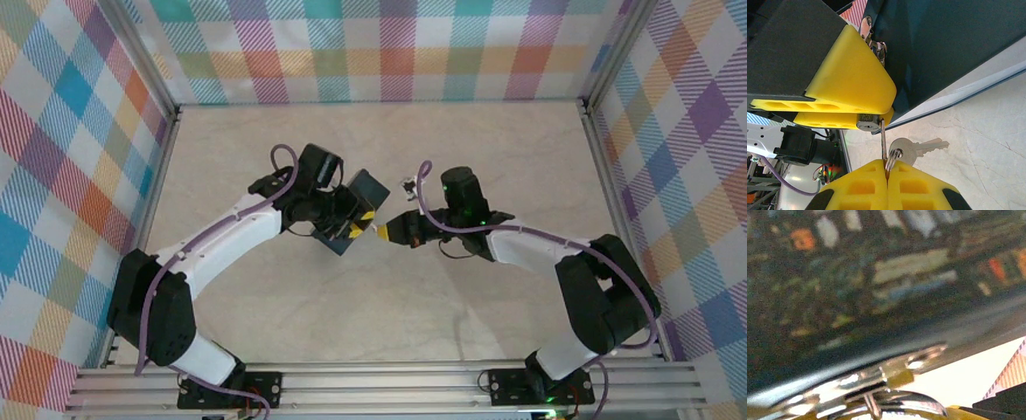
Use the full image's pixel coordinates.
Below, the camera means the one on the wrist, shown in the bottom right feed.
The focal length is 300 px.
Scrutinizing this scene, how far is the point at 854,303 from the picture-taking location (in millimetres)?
51

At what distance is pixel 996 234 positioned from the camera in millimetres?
56

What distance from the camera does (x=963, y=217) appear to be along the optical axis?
0.057 metres

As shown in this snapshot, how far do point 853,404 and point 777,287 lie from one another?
0.112 ft

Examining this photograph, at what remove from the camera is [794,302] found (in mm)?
51

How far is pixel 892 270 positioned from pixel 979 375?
1.802 feet

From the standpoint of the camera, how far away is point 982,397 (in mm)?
639

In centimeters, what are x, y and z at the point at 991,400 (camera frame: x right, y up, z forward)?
(6.3, -5.1, 18.0)

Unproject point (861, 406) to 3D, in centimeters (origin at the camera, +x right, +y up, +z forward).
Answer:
(-0.6, -2.1, 7.1)

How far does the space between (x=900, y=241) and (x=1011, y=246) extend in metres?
0.021

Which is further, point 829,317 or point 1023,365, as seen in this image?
point 1023,365

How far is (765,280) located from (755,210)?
0.049ft

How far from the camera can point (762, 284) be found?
0.052m

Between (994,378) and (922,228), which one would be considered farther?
(994,378)

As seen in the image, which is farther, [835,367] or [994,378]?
[994,378]

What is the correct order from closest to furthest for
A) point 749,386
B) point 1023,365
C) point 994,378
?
point 749,386, point 994,378, point 1023,365

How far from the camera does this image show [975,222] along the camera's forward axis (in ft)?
0.185

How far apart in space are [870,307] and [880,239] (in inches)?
0.53

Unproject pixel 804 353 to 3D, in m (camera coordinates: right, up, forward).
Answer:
(-0.013, -0.006, 0.050)

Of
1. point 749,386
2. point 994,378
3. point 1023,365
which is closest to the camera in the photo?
point 749,386

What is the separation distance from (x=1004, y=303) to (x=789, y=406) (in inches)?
1.83

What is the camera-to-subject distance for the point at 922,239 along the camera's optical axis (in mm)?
55

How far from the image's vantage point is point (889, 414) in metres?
0.070
